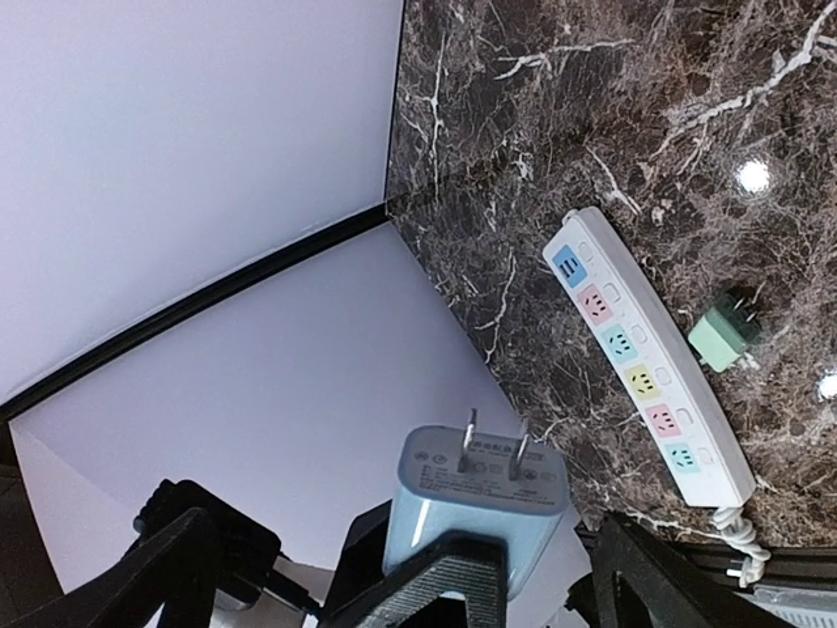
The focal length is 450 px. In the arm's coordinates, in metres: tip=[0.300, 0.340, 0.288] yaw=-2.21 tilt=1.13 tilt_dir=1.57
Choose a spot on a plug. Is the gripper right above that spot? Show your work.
Plug: pixel (478, 503)
Spot straight below the gripper: (458, 512)
Error right in the image ≈ 0.001 m
Error up in the image ≈ 0.004 m
Image right, in the arm's axes = (cos(yaw), sin(yaw)) = (cos(-2.21), sin(-2.21)) = (-0.597, -0.803)
Image up, in the arm's axes = (-sin(yaw), cos(yaw)) = (0.803, -0.597)
Move = error right × image right + error up × image up = 0.001 × (-0.597, -0.803) + 0.004 × (0.803, -0.597) = (0.003, -0.003) m
Target = tip + move = (0.300, 0.340) + (0.003, -0.003) = (0.303, 0.337) m
Distance to move = √(0.003² + (-0.003)²) = 0.004 m
Lined up (within 0.02 m)? 0.004 < 0.02, so yes
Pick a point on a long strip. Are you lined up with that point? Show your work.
Long strip: pixel (648, 355)
Spot straight below the gripper: (458, 512)
Error right in the image ≈ -0.023 m (as if seen from straight overhead; perspective puts the point's pixel right of the landing spot)
Error up in the image ≈ -0.204 m (as if seen from straight overhead; perspective puts the point's pixel above the landing spot)
Image right, in the arm's axes = (cos(yaw), sin(yaw)) = (cos(-2.21), sin(-2.21)) = (-0.597, -0.803)
Image up, in the arm's axes = (-sin(yaw), cos(yaw)) = (0.803, -0.597)
Move = error right × image right + error up × image up = -0.023 × (-0.597, -0.803) + (-0.204) × (0.803, -0.597) = (-0.150, 0.140) m
Target = tip + move = (0.300, 0.340) + (-0.150, 0.140) = (0.150, 0.480) m
Distance to move = √((-0.150)² + 0.140²) = 0.205 m
Lined up (within 0.02 m)? 0.205 ≥ 0.02, so no
